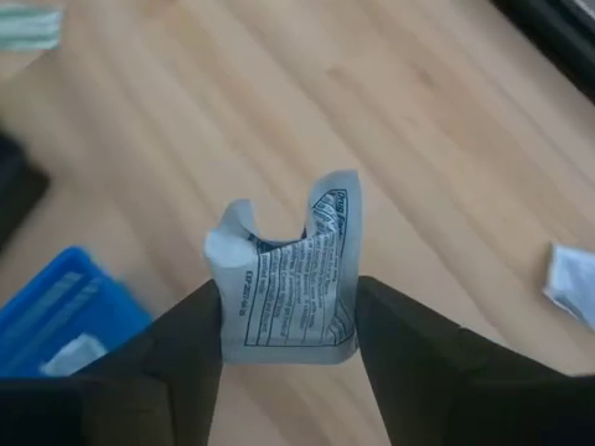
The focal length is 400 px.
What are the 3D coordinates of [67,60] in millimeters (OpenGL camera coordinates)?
(-166, 118, -274)

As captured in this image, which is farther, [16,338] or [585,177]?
[585,177]

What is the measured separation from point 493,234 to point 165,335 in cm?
22.9

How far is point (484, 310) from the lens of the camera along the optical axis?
0.798 feet

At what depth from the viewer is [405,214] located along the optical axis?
25.2 centimetres

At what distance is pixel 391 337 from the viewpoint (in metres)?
0.086

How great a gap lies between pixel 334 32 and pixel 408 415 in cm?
25.3

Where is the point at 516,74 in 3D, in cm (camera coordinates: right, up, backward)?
(13.6, 9.3, -26.5)

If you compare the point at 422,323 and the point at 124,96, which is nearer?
the point at 422,323

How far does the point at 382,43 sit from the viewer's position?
270mm

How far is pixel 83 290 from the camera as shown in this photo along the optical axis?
22.9 centimetres

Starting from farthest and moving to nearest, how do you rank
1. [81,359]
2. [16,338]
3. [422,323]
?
[81,359], [16,338], [422,323]

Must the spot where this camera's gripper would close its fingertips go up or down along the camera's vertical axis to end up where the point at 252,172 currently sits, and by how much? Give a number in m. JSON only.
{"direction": "up", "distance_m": 0.051}

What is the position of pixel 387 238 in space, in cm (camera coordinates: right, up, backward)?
(5.4, -0.9, -25.0)

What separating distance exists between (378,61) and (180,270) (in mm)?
187

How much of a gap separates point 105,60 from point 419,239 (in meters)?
0.245

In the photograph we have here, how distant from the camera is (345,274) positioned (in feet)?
0.327

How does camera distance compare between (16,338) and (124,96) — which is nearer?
(16,338)

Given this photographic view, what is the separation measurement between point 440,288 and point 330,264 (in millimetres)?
169

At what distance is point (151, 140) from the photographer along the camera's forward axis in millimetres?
263

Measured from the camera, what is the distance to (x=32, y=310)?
0.207 m

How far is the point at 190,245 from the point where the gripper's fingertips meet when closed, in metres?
0.158

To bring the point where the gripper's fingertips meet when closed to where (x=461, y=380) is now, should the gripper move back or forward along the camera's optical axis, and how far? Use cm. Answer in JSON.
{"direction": "back", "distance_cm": 4.6}

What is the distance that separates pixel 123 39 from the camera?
0.275 m

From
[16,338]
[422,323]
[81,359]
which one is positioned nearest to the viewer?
[422,323]

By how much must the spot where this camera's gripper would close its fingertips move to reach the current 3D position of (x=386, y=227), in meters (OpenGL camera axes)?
(0.054, 0.016, -0.142)

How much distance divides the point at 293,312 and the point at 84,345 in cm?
19.5
